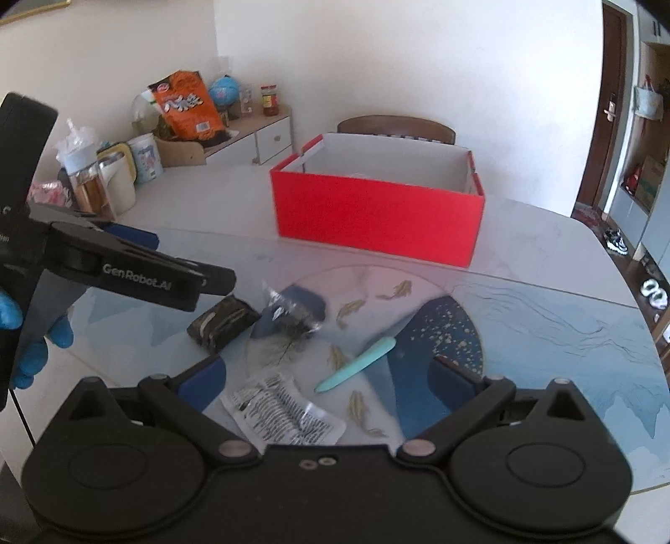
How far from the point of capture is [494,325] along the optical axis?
0.32 metres

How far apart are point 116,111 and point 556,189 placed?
170.2 centimetres

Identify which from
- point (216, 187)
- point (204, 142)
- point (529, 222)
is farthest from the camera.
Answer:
point (204, 142)

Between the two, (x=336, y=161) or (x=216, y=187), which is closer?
(x=336, y=161)

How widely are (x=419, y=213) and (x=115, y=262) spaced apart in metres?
0.34

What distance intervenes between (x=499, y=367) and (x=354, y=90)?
1.18 meters

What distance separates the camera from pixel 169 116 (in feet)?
2.44

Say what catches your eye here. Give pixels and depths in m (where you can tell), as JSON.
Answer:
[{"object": "clear printed packet", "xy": [283, 414]}, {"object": "jug", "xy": [113, 184], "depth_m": 0.544}, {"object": "dark patterned pouch", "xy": [222, 322], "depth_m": 0.298}, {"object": "red box", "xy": [377, 218], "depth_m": 0.393}, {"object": "mint-green stick", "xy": [356, 370], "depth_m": 0.285}, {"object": "crumpled dark foil wrapper", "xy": [289, 314], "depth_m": 0.295}]

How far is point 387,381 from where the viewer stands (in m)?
0.28

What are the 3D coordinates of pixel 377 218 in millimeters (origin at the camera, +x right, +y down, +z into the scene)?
(62, -88, 393)

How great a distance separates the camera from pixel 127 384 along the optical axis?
0.28 m

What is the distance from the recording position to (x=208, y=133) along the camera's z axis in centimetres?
79.2

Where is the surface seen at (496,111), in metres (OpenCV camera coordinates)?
(0.646, -0.676, 0.935)

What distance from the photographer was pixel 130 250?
130 millimetres

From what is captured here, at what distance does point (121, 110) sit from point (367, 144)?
2.796 feet

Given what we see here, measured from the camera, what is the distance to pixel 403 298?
1.186 ft

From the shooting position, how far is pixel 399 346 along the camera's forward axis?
308 millimetres

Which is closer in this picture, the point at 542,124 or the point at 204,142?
the point at 204,142
